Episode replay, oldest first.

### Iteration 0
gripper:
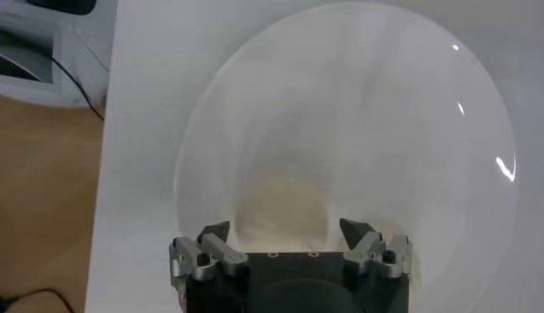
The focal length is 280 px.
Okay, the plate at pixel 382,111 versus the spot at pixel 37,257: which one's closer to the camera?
the plate at pixel 382,111

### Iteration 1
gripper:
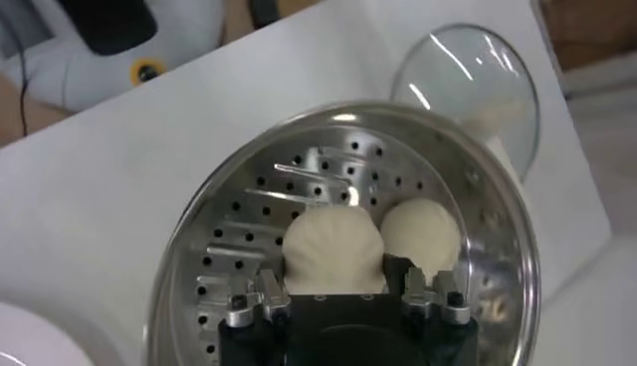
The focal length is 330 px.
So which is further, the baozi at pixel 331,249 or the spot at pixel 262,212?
the spot at pixel 262,212
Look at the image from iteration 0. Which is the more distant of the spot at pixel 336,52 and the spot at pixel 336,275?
the spot at pixel 336,52

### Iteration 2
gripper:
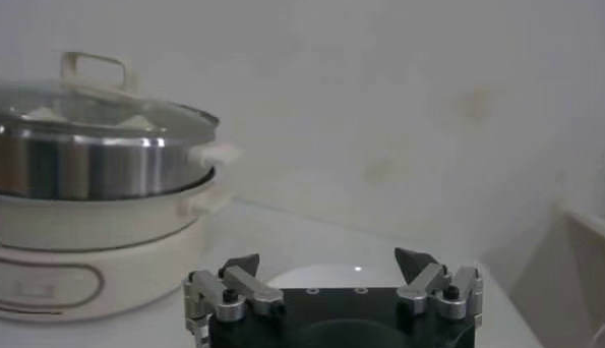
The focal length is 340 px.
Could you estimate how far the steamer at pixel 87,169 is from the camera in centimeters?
31.8 cm
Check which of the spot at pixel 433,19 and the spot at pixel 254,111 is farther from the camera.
the spot at pixel 254,111
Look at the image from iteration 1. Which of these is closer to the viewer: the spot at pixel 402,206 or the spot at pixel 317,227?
the spot at pixel 317,227
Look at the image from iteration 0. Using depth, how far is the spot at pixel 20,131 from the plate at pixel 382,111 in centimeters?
109.2 cm
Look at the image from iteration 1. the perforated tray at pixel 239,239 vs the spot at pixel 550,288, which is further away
the spot at pixel 550,288
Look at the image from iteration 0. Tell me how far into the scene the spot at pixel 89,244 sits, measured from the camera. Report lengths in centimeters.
94.3 cm
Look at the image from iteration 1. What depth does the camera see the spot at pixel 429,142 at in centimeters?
27.8 cm
